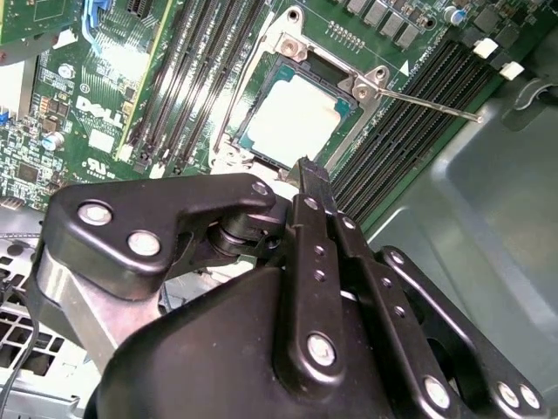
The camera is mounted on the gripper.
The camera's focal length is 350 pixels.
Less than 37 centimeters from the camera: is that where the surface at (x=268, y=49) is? yes
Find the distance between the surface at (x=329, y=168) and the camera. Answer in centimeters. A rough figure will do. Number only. 22
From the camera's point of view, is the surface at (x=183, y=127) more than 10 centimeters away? yes
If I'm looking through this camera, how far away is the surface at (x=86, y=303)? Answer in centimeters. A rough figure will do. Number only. 7
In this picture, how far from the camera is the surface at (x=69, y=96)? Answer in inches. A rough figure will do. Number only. 8
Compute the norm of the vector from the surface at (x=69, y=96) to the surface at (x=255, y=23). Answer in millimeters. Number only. 112
